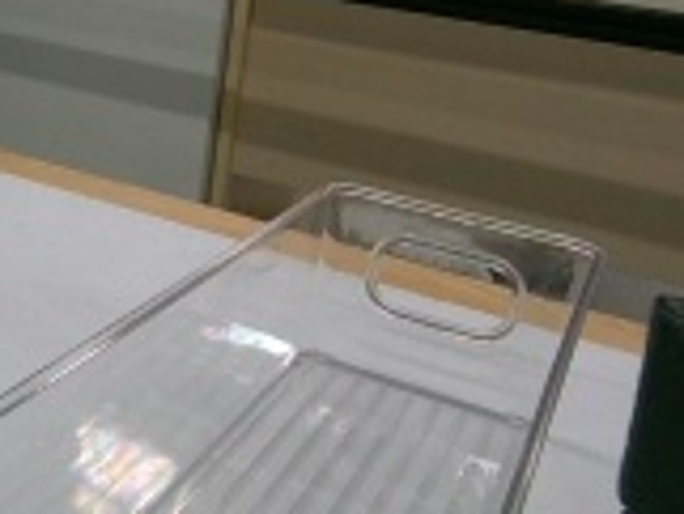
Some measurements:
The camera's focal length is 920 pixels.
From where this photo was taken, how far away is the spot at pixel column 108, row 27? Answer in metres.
1.615m
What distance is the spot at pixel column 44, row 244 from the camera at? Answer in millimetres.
445mm
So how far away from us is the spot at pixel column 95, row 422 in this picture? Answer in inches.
8.5in
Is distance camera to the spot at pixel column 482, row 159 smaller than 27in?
No
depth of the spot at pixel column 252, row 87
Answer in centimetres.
160.0cm
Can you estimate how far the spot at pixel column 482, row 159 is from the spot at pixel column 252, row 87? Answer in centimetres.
39.8cm
